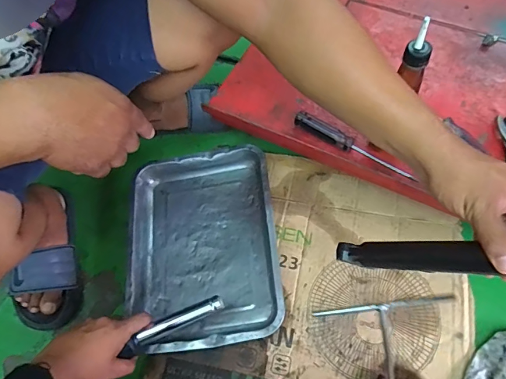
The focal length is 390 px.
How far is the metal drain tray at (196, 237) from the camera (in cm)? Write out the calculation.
Endpoints: (206, 151), (206, 348)
True size ≈ 35.3 cm
Size in pixels = 348 − 151 = 197 px
Distance from the camera = focal length × true size / size in pixels = 390 × 35.3 / 197 = 69.9 cm
